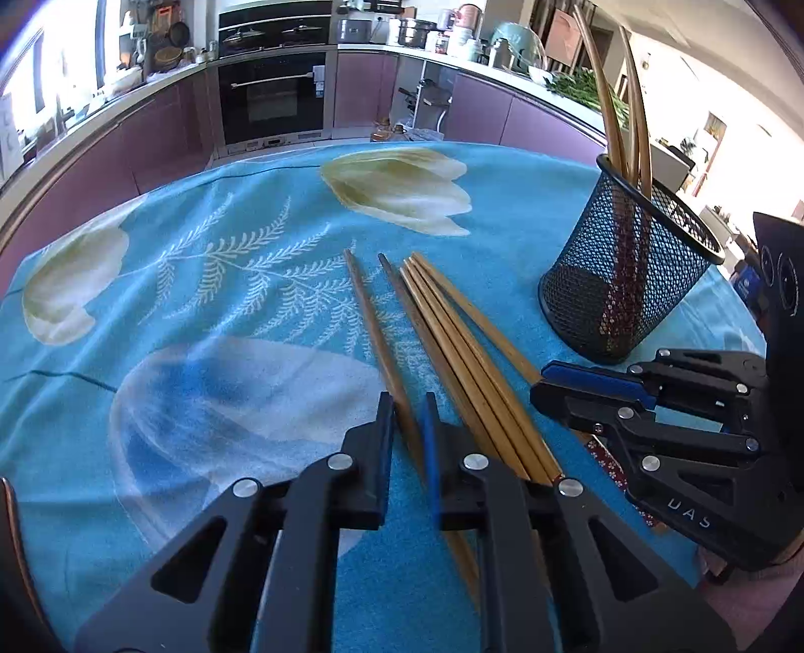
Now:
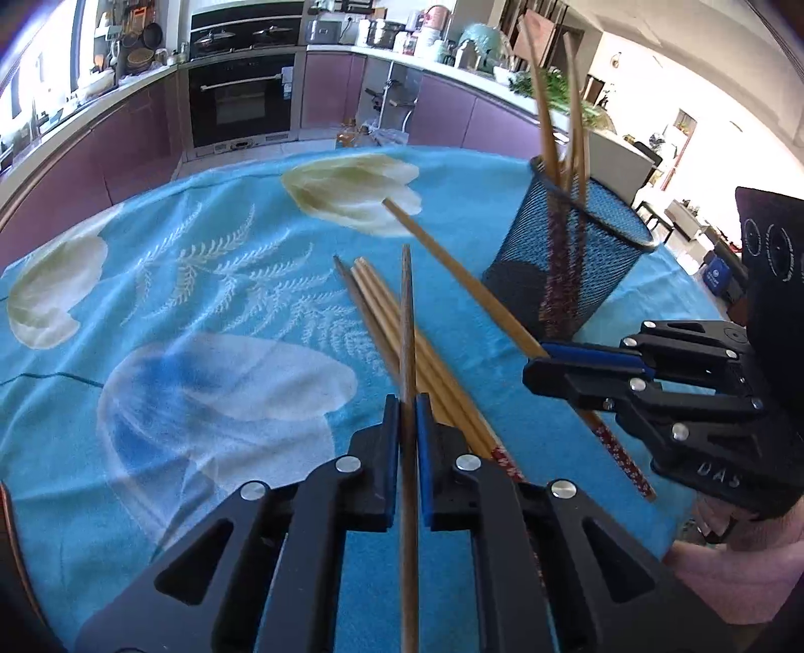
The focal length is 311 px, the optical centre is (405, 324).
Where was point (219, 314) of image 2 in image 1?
[250, 316]
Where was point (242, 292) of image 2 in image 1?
[276, 291]
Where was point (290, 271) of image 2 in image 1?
[331, 270]
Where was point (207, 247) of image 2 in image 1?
[238, 241]
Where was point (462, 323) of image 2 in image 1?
[521, 334]
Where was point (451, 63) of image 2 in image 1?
[485, 62]
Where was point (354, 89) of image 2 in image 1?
[387, 88]
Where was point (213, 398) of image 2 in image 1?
[241, 413]
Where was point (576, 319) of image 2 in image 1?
[637, 333]
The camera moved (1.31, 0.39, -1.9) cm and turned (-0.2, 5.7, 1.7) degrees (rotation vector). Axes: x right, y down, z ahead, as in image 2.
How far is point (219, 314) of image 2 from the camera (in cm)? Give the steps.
Match in image 1: (250, 316)
Lens distortion: too large to triangulate
Depth by eye ≈ 15.5 cm
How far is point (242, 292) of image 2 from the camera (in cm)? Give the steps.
Match in image 1: (276, 291)
Lens distortion: too large to triangulate
Depth by eye ≈ 16.9 cm
